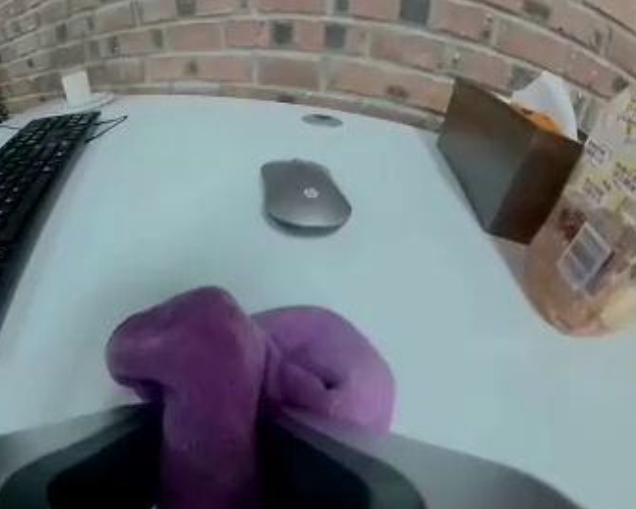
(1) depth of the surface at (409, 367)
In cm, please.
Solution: Looks like 14.5 cm.
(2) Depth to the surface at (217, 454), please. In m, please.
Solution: I'd say 0.076 m.
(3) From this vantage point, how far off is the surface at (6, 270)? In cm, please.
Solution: About 11.1 cm from the camera.
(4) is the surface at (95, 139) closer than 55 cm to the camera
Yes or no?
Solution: yes
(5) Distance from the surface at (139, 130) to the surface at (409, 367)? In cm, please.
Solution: 41.2 cm
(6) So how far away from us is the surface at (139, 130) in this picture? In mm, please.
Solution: Depth: 327 mm.
